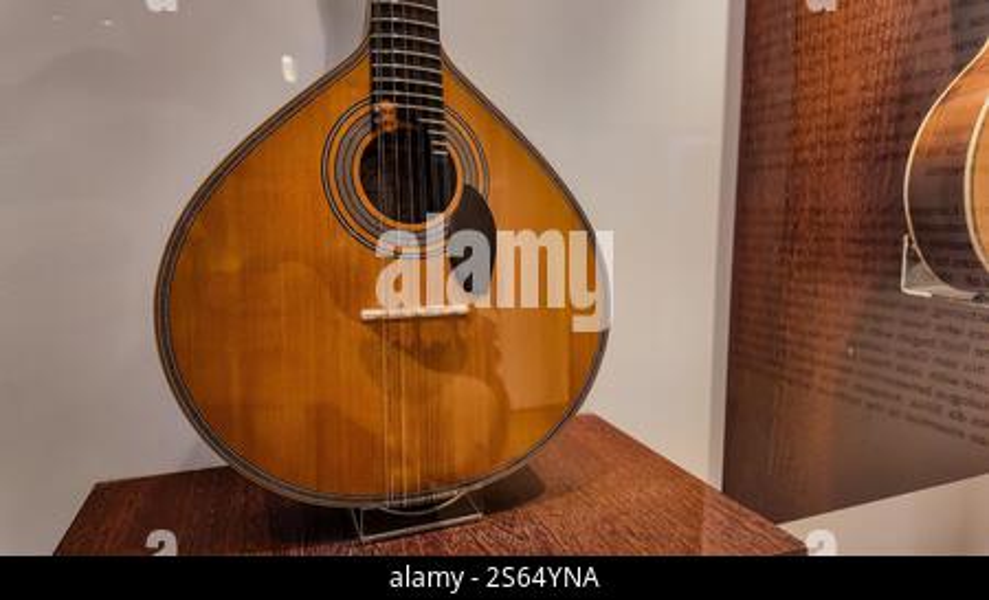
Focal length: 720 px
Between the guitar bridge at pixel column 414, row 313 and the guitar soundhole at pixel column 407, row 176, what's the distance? 112 millimeters
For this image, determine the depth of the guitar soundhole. 592 millimeters
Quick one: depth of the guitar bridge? 584 millimeters
